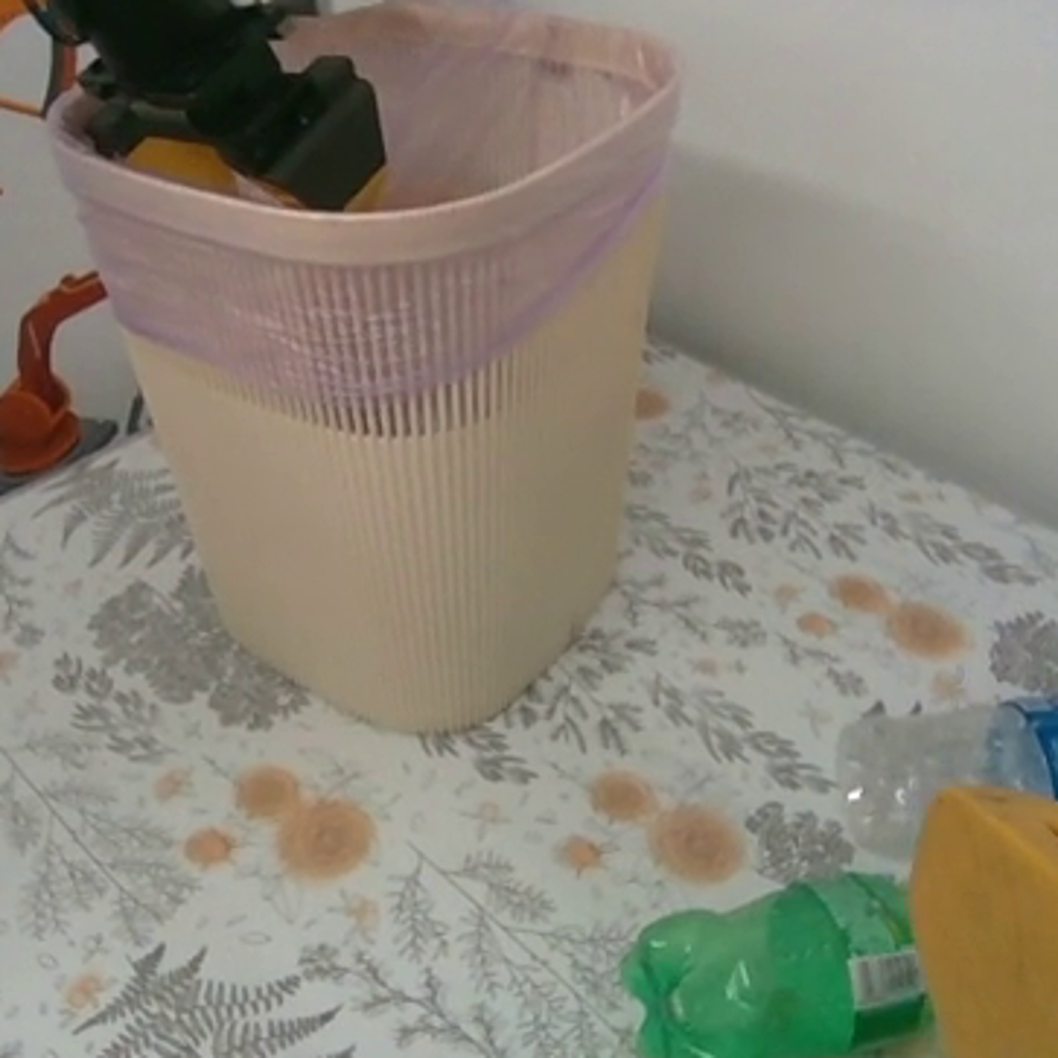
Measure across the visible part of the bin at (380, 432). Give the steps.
Real size ~ 23.7 cm
Edge pixels: (162, 442), (648, 294)
Size in pixels = sqrt((648 - 162)**2 + (442 - 294)**2) = 508 px
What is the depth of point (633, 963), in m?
0.432
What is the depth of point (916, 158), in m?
0.717
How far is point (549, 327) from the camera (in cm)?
47.3
